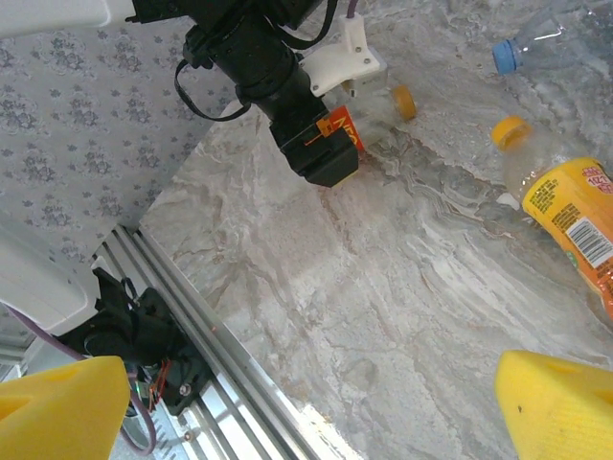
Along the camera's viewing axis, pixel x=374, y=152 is 46.6 cm out.
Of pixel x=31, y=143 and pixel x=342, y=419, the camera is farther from pixel x=31, y=143.
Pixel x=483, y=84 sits 42.6 cm from the camera.
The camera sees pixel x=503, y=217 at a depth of 35.3 cm.
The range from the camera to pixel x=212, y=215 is 57.9 cm.
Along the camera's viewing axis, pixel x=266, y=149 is 57.8 cm out.
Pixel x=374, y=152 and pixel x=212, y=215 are 26.7 cm apart.
